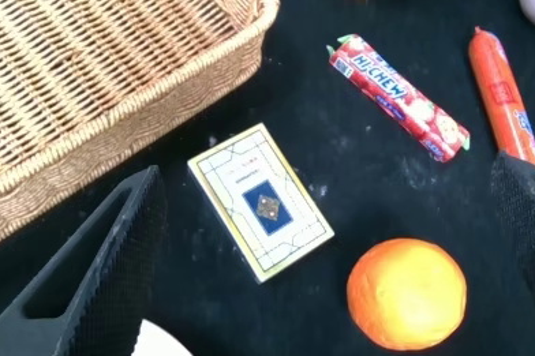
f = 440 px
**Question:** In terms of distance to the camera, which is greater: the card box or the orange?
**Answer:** the card box

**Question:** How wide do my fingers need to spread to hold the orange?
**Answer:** 7.2 cm

